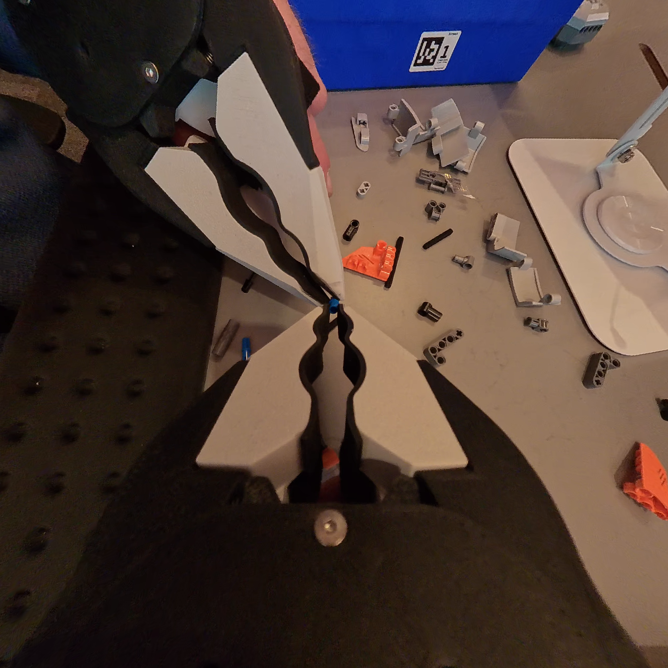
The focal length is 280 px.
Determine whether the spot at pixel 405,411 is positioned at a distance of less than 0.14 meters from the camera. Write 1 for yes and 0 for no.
1
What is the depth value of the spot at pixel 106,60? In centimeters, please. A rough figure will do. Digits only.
10
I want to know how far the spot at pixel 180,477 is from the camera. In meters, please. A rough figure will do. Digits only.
0.06
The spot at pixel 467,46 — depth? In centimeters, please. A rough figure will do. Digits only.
26
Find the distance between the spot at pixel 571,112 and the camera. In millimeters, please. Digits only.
314
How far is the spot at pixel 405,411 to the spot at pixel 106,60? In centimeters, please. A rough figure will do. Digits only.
15
